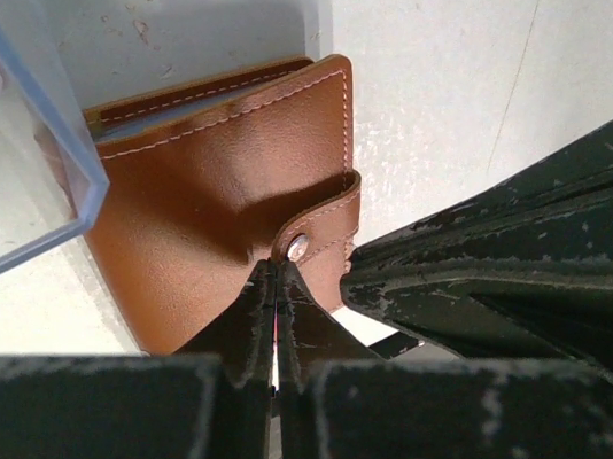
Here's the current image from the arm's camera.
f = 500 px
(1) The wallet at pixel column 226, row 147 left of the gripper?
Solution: Yes
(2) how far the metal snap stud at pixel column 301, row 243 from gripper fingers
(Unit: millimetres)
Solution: Roughly 12 mm.
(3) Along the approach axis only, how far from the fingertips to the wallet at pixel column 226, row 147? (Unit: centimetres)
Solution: 1 cm ahead.
